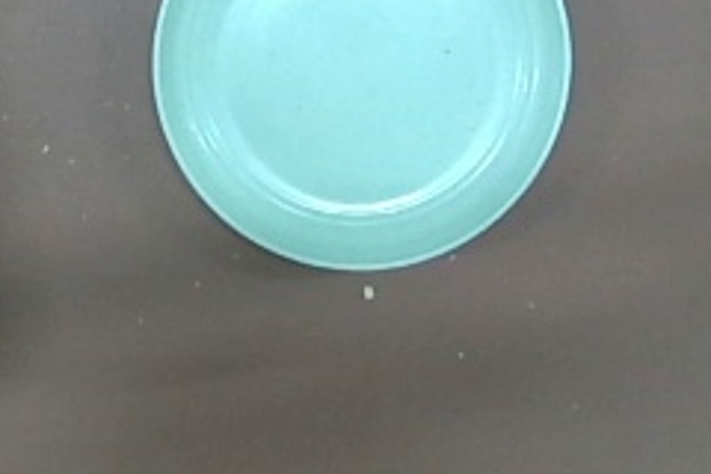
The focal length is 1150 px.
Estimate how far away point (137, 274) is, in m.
0.583
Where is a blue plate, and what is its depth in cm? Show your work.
Location: (362, 31)
Edge pixels: (155, 62), (570, 62)
Apparent span = 570 - 155 = 415 px
True span ≈ 19.8 cm
Depth = focal length · true span / apparent span = 1150 · 19.8 / 415 = 54.9 cm
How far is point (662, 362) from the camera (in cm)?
58.8
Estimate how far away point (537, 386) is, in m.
0.590
